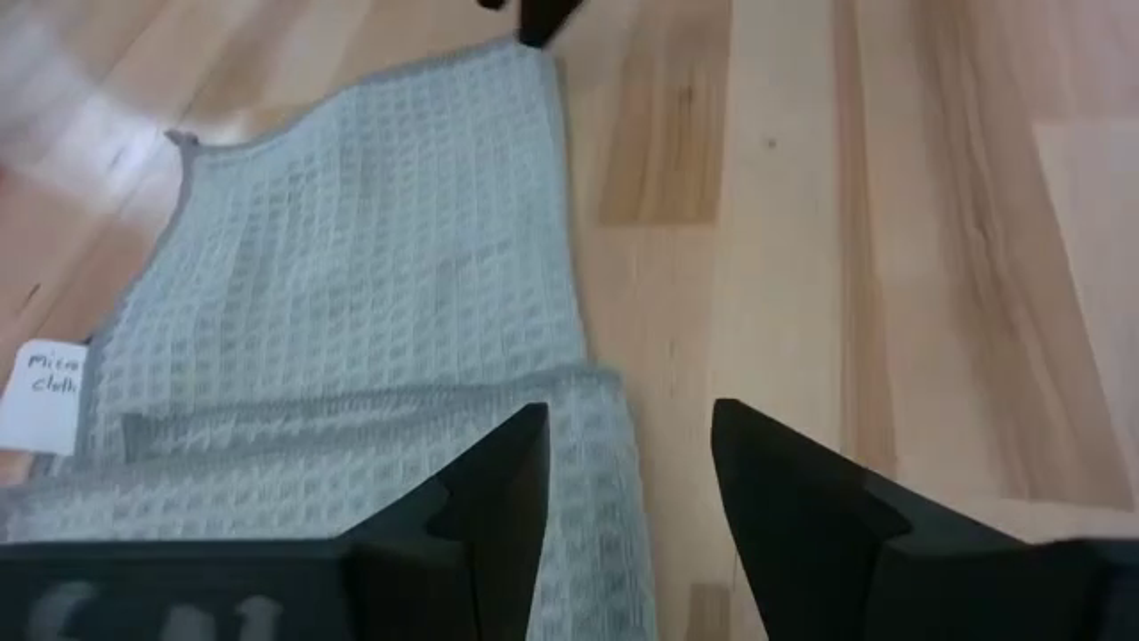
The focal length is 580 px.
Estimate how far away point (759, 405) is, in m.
0.145
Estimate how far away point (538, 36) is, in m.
0.204
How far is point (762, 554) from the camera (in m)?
0.084
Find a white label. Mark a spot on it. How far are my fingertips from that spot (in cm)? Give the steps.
Where the fingertips would meet: at (628, 426), depth ~ 11.0 cm
White label: at (52, 381), depth ~ 19.2 cm
Ahead = object depth - fingertip depth = 19.2 - 11.0 = 8.2 cm
Right of the fingertips ~ -18.6 cm
Down from the fingertips ~ 0.0 cm
Straight-line distance = sqrt(ahead**2 + right**2 + down**2) = sqrt(8.2**2 + (-18.6)**2 + 0.0**2) = 20.3 cm
